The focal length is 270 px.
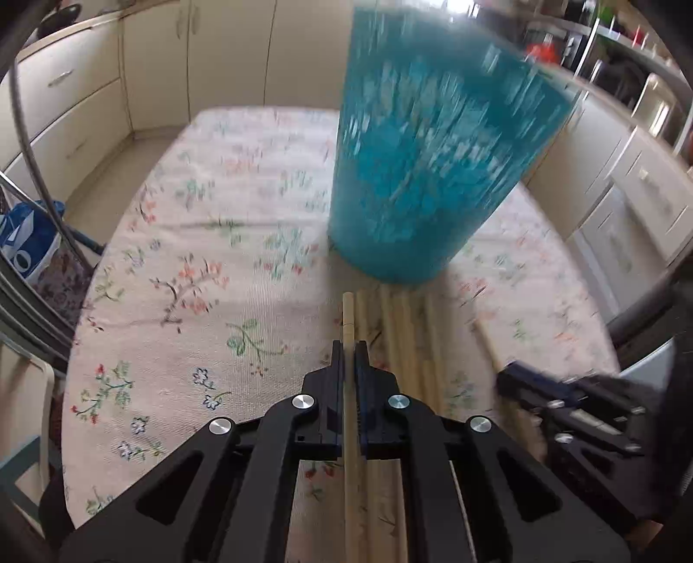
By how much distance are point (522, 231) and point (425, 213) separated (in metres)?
0.235

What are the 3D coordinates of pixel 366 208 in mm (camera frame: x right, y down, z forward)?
(12, -41, 145)

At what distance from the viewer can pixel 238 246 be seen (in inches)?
7.00

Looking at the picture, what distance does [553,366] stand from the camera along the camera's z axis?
0.171 meters

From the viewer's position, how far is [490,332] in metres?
0.181

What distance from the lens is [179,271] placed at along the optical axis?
0.155 metres

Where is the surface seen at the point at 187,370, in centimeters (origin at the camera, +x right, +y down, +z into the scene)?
(-8.6, 4.9, 12.2)

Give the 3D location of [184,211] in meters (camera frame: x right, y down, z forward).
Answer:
(-0.131, -0.057, 0.185)

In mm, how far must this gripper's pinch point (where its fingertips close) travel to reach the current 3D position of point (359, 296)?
53

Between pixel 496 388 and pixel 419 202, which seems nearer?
pixel 419 202

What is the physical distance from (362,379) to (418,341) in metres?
0.085

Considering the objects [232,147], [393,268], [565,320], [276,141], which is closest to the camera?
[393,268]

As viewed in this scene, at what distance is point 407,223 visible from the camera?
0.138 meters

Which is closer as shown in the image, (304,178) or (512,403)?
(512,403)

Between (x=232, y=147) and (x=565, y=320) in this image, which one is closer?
(x=565, y=320)

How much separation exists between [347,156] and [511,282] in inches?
7.53

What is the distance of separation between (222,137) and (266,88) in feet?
3.045

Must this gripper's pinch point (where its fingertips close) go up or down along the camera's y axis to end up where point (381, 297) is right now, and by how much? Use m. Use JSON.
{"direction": "up", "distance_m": 0.024}

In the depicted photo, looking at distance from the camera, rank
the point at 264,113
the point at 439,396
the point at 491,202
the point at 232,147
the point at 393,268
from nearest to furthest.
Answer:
the point at 491,202
the point at 439,396
the point at 393,268
the point at 232,147
the point at 264,113

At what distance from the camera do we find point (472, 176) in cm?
10.4

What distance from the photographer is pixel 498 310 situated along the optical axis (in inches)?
7.69

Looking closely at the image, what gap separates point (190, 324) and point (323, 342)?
8.1cm

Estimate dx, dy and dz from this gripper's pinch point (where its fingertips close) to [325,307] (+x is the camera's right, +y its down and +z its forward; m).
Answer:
(-0.012, -0.019, 0.036)

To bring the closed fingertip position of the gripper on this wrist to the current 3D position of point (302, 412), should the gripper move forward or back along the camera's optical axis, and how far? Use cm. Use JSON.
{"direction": "back", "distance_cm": 6.1}

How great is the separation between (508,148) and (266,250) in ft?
0.525

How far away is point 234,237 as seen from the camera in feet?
0.596

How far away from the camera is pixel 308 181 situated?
23.7 centimetres
